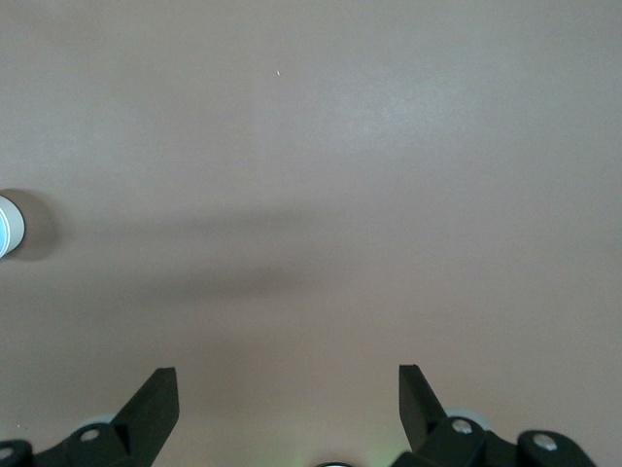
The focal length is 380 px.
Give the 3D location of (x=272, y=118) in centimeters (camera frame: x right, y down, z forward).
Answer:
(-6.2, -17.6, 56.7)

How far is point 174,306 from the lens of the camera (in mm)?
636

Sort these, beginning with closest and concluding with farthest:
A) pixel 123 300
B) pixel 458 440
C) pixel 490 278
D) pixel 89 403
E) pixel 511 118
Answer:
pixel 458 440 < pixel 511 118 < pixel 490 278 < pixel 123 300 < pixel 89 403

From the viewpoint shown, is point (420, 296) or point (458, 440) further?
point (420, 296)

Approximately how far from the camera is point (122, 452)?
9.7 centimetres

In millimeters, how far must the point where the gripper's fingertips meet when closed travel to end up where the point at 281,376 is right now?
524

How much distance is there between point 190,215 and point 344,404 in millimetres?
417

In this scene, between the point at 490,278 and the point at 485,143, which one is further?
the point at 490,278

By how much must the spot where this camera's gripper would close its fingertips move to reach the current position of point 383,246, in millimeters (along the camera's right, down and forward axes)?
(122, -41, 434)

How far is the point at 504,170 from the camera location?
56.6cm

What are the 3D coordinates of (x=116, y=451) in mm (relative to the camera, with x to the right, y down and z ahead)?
(-51, 56, 96)

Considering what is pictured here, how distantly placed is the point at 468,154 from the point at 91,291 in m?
0.655

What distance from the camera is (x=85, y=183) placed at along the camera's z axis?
60.2 centimetres

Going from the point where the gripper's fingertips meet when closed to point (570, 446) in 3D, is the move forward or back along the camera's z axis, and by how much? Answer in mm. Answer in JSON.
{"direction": "back", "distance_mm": 70}

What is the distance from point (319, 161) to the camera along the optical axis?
575mm

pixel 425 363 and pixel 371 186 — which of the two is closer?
pixel 371 186

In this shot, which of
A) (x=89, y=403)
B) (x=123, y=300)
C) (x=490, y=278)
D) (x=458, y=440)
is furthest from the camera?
(x=89, y=403)

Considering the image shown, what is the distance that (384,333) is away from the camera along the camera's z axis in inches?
24.71

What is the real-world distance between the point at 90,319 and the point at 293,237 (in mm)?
387

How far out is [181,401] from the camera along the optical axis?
672 mm

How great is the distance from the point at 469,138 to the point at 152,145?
486 mm

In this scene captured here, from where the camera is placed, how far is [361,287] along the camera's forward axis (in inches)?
24.16

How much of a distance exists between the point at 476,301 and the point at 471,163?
0.221 meters

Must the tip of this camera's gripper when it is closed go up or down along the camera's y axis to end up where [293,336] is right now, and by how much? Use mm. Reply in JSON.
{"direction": "down", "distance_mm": 111}

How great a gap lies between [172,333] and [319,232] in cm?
31.1

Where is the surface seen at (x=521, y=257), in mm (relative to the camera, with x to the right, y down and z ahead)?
(329, 35, 592)

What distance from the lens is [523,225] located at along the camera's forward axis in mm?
581
